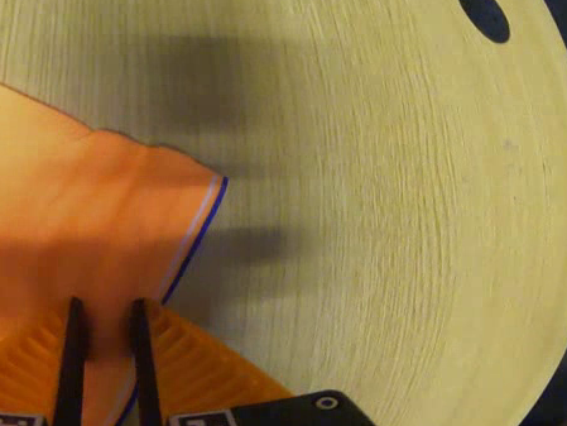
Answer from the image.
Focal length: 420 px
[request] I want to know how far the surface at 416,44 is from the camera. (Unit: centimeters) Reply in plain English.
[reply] About 19.7 cm from the camera.
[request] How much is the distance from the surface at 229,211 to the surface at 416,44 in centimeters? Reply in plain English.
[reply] Best guess: 14.3 cm.
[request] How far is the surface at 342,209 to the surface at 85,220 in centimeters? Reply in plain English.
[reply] 10.1 cm
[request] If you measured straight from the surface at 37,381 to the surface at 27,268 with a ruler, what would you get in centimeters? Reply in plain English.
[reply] They're about 5.8 cm apart.
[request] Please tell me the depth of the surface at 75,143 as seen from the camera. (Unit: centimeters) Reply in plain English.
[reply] The camera is 12.8 cm from the surface at 75,143.
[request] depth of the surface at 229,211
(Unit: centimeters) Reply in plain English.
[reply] 15.1 cm or so.
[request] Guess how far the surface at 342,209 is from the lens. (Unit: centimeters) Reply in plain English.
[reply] Estimated at 16.9 cm.
